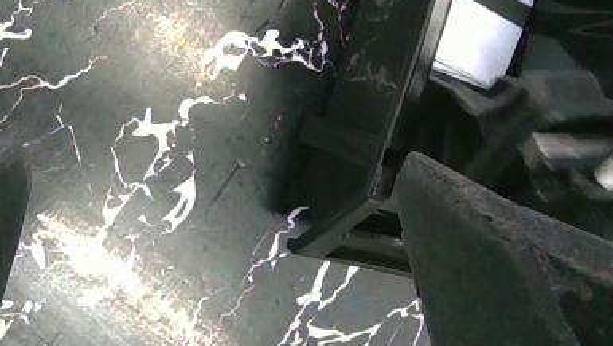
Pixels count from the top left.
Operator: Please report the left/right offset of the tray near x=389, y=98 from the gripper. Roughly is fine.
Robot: right: 3 inches
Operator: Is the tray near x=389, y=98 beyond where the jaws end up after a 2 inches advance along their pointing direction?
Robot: yep
